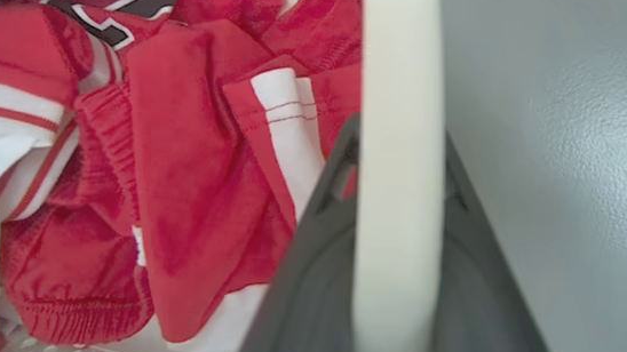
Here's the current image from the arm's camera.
Operator: Depth estimate for the surface at (8, 214), please.
Robot: approximately 22 cm
Operator: For this image, determine the depth of the surface at (50, 295).
Robot: approximately 23 cm
Operator: how far is the surface at (266, 39) from the surface at (42, 73) in real life
Robot: approximately 8 cm
Operator: Camera distance of the surface at (6, 29)?
Robot: approximately 20 cm
Operator: How long would a straight line from the surface at (8, 214) to the surface at (40, 36) be?
Robot: approximately 7 cm
Operator: How far does the surface at (530, 34) sit from the surface at (50, 295)?
Robot: approximately 21 cm
Operator: What's the camera's distance to the surface at (266, 39)?
Robot: approximately 22 cm
Operator: What's the depth of the surface at (40, 36) in this frame?
Robot: approximately 20 cm
